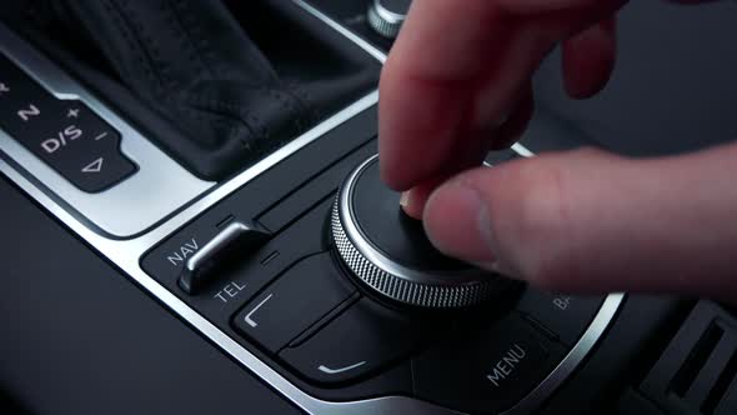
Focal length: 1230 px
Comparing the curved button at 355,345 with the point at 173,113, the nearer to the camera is the curved button at 355,345.
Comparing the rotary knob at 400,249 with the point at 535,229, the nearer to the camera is the point at 535,229.
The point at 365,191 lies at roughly 31 centimetres from the camera.
